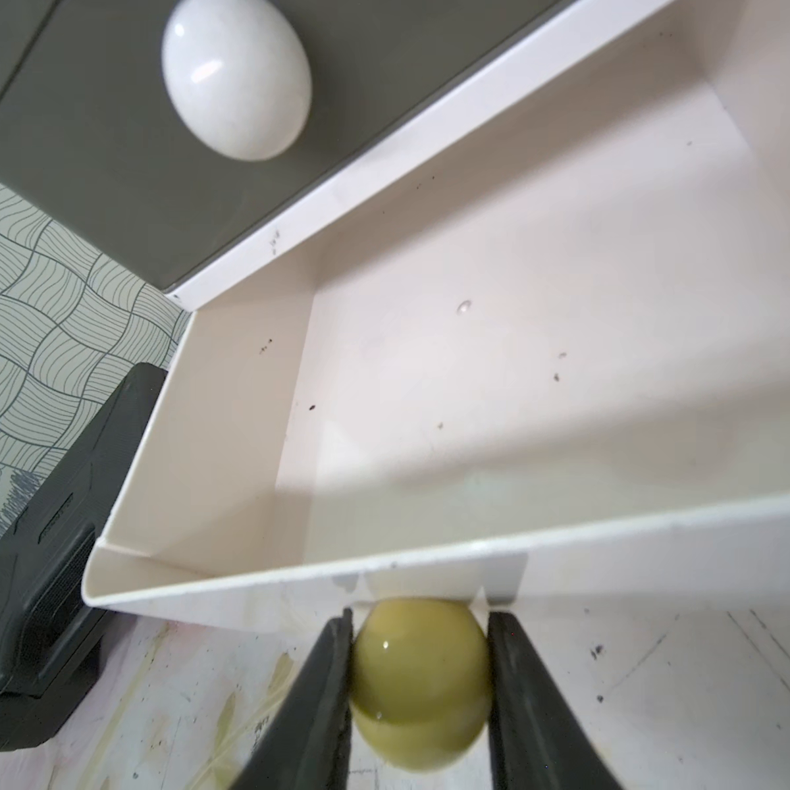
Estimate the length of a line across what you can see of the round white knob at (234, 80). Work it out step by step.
Actual span ≈ 2.9 cm
Edge pixels: (164, 80), (311, 80)
Span in the image = 311 − 164 = 147 px
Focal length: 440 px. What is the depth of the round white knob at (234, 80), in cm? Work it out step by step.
Depth = focal length × actual span / span in the image = 440 × 2.9 / 147 = 8.7 cm
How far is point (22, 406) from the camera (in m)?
0.478
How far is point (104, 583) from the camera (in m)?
0.127
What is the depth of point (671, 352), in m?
0.112
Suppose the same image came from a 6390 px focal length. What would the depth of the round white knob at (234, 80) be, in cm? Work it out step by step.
Depth = focal length × actual span / span in the image = 6390 × 2.9 / 147 = 126.1 cm
